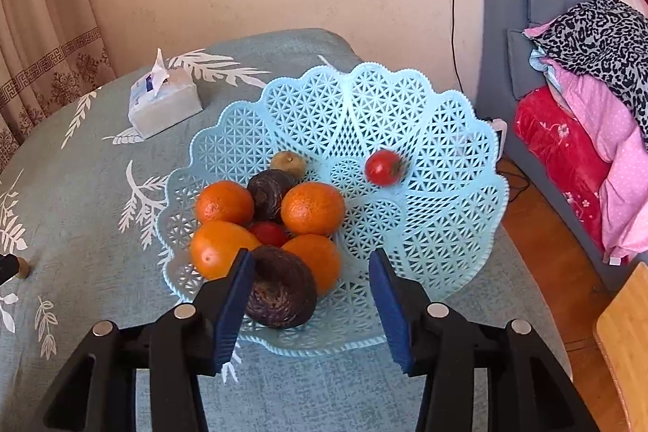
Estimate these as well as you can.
Prompt: I'd like to know the width of the red tomato at (385,165). Measure in centimeters. Reply in plain English.
Response: Something like 2.7 cm.

Prompt: When you look at this picture and think about how far things are from the camera, which would you say is nearer, the red tomato at (385,165) or the light blue lattice basket? Reply in plain English.
Response: That would be the light blue lattice basket.

Prompt: What depth does the camera see the dark fruit at (283,294) at (centimeters)? Reply in plain English.
Response: I'd say 12.3 cm.

